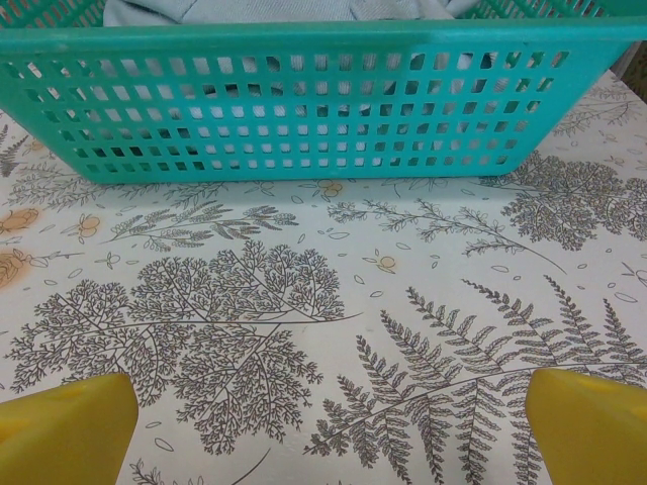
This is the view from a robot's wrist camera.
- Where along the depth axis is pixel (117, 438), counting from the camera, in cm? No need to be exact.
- 9 centimeters
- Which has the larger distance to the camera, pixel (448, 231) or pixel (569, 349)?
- pixel (448, 231)
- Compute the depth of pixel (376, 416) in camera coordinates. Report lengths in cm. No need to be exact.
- 16 centimeters
